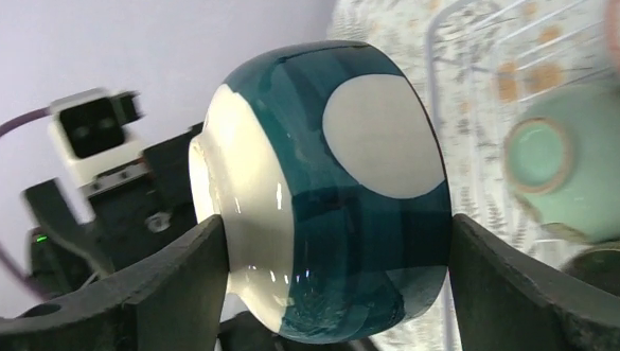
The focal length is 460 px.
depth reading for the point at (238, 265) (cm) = 14.3
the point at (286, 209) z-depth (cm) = 12.5
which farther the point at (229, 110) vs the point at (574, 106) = point at (574, 106)
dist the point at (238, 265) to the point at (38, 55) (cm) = 62.5
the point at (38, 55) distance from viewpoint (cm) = 63.3
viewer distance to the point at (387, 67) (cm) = 14.2
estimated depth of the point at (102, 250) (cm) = 27.1
